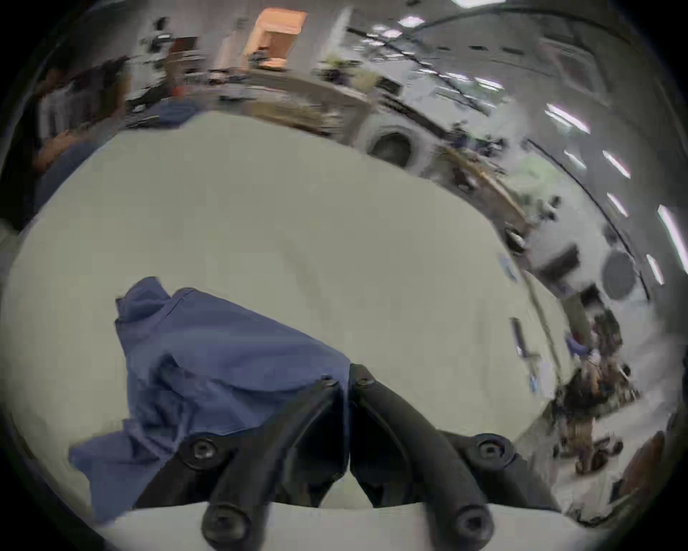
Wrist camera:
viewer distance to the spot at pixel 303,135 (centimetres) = 64.5
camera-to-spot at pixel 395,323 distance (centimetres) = 35.0
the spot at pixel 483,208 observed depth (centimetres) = 392.2
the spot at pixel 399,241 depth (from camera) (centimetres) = 48.5
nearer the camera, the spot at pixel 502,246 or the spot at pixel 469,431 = spot at pixel 469,431
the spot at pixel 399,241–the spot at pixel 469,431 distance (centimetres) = 46.5
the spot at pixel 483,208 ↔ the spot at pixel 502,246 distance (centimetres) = 404.9
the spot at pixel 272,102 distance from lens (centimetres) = 121.7
